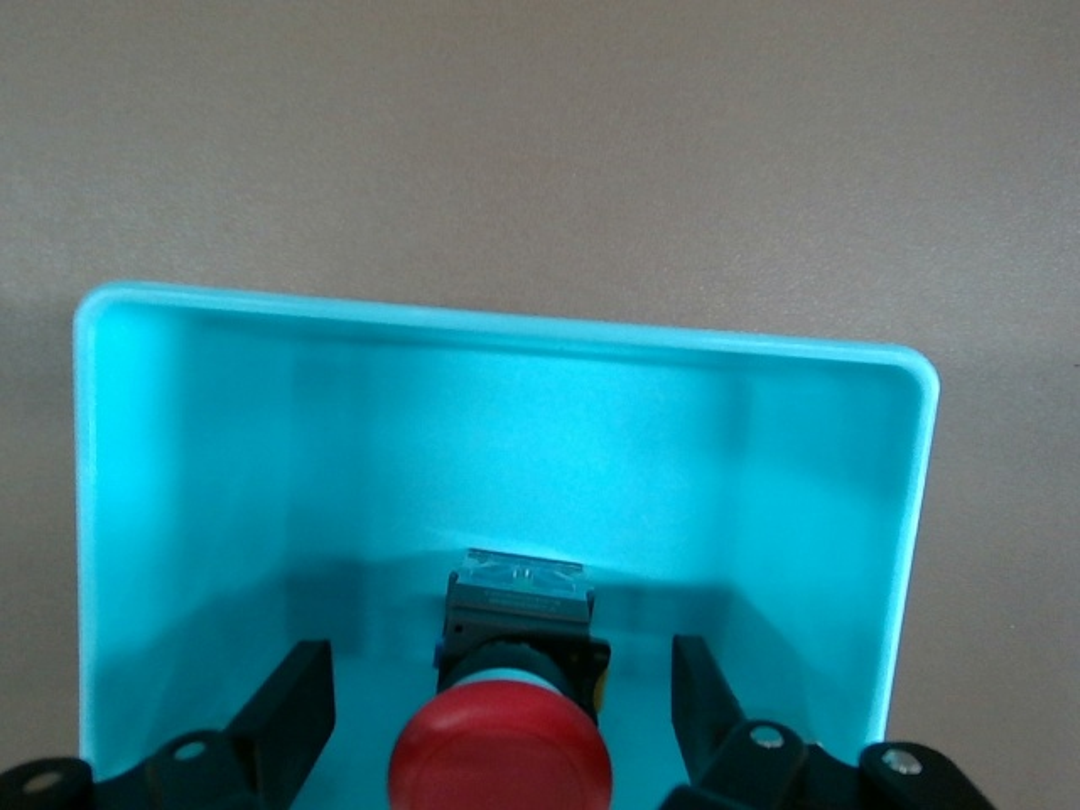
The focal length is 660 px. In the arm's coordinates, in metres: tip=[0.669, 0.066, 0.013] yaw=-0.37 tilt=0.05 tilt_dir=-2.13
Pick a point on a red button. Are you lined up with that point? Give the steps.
Red button: pixel (496, 743)
Where the gripper would land: (509, 622)
Gap right in the image: about 0.004 m
Gap up in the image: about 0.018 m (measured parallel to the ground, though from here the point appears below the landing spot)
Image right, in the arm's axes = (cos(yaw), sin(yaw)) = (cos(-0.37), sin(-0.37)) = (0.932, -0.362)
Image up, in the arm's axes = (-sin(yaw), cos(yaw)) = (0.362, 0.932)
Move = gap right * image right + gap up * image up = 0.004 * (0.932, -0.362) + 0.018 * (0.362, 0.932) = (0.010, 0.015) m
Goal = tip + move = (0.669, 0.066) + (0.010, 0.015) = (0.679, 0.081) m
Length of the move = sqrt(0.010^2 + 0.015^2) = 0.018 m
Lined up (within 0.02 m)? 0.018 < 0.02, so yes
